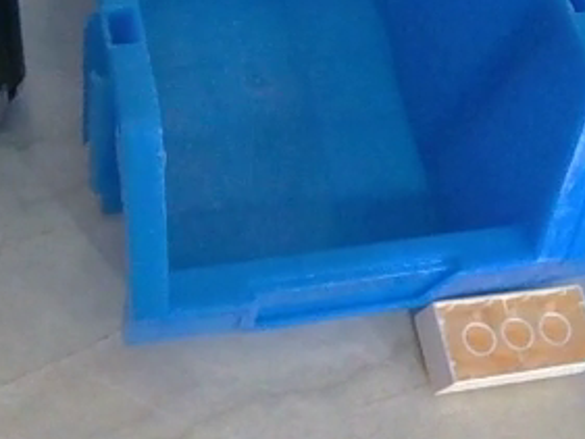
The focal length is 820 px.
[INFO] the point at (134,371) depth (from camera) (inches): 11.6
[INFO] the point at (379,171) depth (from camera) (inches): 13.8
[INFO] the point at (109,259) depth (from camera) (inches): 12.2
[INFO] the point at (171,63) depth (from camera) (inches): 13.8
[INFO] the cream lego @ (511,338) depth (from camera) (inches): 12.4
[INFO] the point at (157,250) depth (from camera) (inches): 9.2
